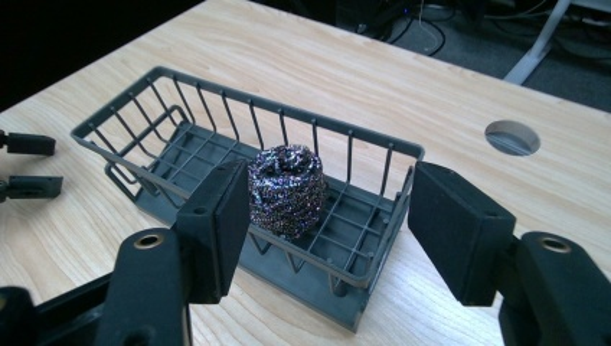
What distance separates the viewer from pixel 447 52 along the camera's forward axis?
143.5 cm

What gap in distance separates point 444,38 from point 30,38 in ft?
5.10

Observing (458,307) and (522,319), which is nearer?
(522,319)

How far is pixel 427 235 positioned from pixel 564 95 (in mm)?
1545

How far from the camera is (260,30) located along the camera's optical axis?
1.590 ft

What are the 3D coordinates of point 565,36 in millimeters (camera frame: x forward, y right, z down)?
(1456, 1219, -636)

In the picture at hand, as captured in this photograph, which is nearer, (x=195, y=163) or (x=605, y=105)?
(x=195, y=163)

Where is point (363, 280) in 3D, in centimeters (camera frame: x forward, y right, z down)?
(14.1, 2.7, 4.8)

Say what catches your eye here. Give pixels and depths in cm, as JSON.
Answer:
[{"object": "scourer", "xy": [287, 189], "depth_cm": 18.2}, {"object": "basket", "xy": [180, 154], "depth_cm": 29.5}]

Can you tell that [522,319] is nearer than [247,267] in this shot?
Yes

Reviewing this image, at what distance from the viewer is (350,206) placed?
0.24 meters

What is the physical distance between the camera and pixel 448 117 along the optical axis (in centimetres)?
33.7

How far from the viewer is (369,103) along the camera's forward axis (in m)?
0.36

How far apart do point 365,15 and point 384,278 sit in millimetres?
1478

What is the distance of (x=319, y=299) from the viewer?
222 mm

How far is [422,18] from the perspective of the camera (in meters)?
1.63

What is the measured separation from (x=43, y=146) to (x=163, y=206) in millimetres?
187

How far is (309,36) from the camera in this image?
1.514ft
